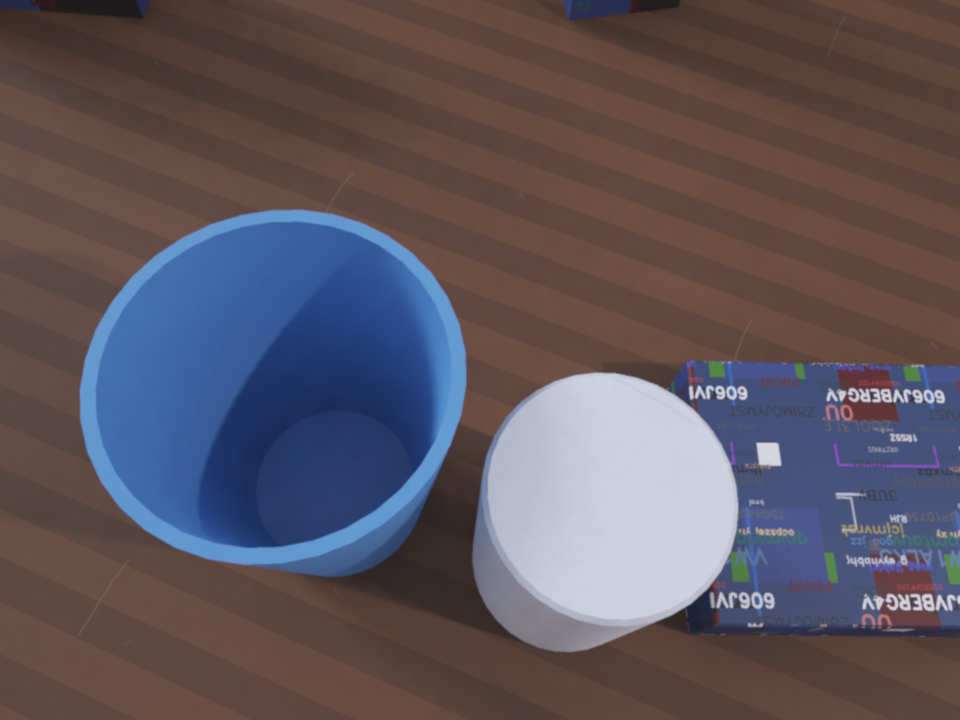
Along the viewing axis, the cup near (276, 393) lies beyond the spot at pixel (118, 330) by 68 millimetres.
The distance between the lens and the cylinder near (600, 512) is 168 millimetres.
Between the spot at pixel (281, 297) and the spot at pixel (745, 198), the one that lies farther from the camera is the spot at pixel (745, 198).
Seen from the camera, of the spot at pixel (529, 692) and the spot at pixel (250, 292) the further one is the spot at pixel (529, 692).
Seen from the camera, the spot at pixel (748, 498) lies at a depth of 228 millimetres.
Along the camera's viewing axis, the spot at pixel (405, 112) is 311 millimetres out.
